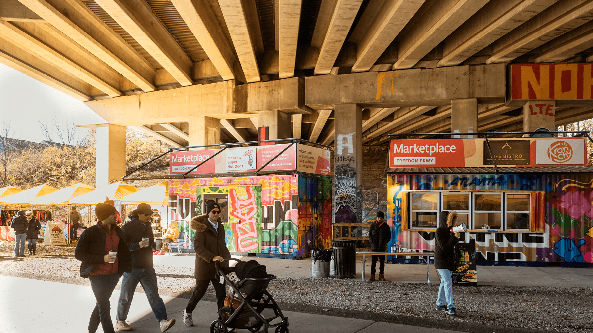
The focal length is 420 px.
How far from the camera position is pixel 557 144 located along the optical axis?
527 inches

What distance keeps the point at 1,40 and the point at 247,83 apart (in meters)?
11.0

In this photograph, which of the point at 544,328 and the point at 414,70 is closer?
the point at 544,328

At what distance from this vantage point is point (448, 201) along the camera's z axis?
1350 cm

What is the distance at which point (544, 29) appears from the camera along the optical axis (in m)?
14.1

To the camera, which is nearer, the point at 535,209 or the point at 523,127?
the point at 535,209

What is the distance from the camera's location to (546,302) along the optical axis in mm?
7910

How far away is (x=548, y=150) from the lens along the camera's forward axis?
13.4 m

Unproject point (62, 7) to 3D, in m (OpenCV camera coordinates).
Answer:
(-7.98, -5.42, 14.30)

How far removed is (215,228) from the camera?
615cm

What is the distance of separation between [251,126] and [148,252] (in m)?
25.4

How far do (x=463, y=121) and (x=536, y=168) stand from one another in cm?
454

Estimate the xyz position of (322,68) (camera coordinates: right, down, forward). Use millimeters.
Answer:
(1132, -4292, 18438)

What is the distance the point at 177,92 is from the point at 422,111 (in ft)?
45.1

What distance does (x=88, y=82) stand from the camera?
22.0 metres

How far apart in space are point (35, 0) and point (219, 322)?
12248 mm

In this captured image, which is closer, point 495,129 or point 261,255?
point 261,255

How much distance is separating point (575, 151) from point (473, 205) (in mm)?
3668

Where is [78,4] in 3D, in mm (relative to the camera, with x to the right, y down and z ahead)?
(-7069, -5263, 13641)

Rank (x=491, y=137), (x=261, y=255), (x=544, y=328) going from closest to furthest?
(x=544, y=328)
(x=261, y=255)
(x=491, y=137)

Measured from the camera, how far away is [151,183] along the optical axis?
50.7 metres

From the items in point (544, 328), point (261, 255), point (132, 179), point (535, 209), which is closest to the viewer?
point (544, 328)

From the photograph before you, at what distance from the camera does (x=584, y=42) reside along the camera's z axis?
1470 centimetres
